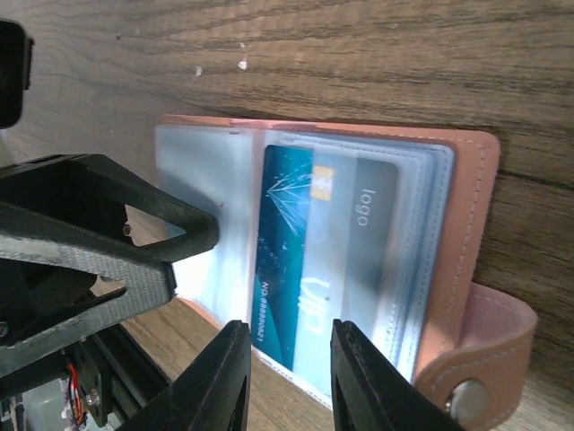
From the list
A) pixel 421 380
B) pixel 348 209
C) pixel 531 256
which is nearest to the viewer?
pixel 421 380

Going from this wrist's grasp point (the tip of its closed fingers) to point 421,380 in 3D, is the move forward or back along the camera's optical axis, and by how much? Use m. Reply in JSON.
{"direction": "back", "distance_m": 0.032}

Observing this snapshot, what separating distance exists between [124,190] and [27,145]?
347mm

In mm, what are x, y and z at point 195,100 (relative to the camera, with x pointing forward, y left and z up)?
(175, 45, 58)

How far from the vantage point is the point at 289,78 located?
0.134 meters

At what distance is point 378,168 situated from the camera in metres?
0.103

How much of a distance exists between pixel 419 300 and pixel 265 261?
2.39 inches

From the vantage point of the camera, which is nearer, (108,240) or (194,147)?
(108,240)

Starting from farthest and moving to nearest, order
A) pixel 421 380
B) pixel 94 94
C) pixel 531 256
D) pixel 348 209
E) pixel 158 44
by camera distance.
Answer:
pixel 94 94
pixel 158 44
pixel 348 209
pixel 531 256
pixel 421 380

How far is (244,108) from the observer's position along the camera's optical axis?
15.2 centimetres

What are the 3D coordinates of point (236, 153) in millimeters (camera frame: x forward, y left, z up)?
(144, 20, 26)

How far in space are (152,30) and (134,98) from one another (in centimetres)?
4.4

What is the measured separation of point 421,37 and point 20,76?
15.6 centimetres

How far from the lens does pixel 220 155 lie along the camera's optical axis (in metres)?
0.150

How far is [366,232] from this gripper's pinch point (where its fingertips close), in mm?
40

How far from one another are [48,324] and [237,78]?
0.122 m

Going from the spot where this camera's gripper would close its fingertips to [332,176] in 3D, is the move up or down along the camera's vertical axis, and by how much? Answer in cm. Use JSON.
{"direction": "up", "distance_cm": 4.7}

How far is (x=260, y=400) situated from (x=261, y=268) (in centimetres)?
7.6

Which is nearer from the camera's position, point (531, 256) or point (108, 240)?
point (531, 256)

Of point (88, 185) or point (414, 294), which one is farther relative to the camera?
point (88, 185)

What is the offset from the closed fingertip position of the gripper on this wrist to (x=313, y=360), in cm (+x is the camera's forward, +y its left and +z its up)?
(3.3, -0.9, -1.9)

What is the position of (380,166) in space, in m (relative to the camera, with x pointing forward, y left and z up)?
(0.103, -0.028, 0.014)

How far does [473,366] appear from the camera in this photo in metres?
0.066

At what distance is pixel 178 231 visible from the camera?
0.173 m

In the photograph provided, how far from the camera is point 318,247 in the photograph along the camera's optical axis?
0.120 metres

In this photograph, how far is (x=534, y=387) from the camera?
0.300 ft

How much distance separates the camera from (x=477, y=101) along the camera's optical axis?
9.2 cm
